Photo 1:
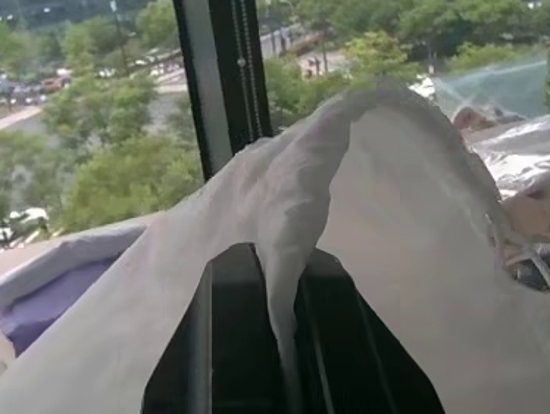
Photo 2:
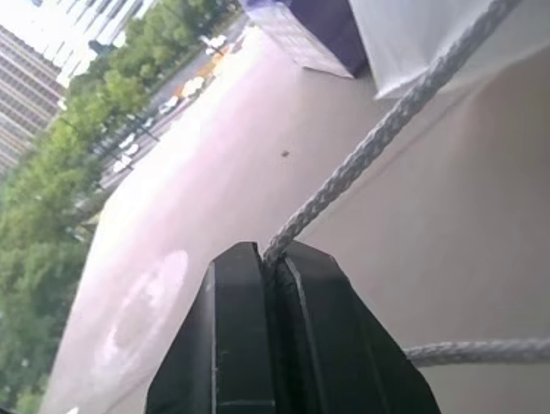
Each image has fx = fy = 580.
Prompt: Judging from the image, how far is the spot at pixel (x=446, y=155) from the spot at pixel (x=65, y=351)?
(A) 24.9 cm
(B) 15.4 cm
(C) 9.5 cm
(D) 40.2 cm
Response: (D) 40.2 cm

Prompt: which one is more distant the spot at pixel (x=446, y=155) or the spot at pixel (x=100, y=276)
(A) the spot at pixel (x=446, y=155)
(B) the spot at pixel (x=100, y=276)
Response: (B) the spot at pixel (x=100, y=276)

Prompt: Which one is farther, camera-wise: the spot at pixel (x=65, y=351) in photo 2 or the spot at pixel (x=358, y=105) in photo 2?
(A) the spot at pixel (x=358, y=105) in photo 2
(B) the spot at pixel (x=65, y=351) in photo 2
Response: (B) the spot at pixel (x=65, y=351) in photo 2

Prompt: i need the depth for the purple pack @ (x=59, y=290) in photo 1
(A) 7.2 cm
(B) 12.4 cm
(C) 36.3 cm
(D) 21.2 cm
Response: (C) 36.3 cm

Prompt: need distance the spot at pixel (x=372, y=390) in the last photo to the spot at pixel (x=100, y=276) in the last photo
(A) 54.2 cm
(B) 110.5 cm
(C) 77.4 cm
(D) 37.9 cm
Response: (A) 54.2 cm

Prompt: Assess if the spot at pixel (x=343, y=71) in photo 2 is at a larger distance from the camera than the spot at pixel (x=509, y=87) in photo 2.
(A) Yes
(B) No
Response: (A) Yes

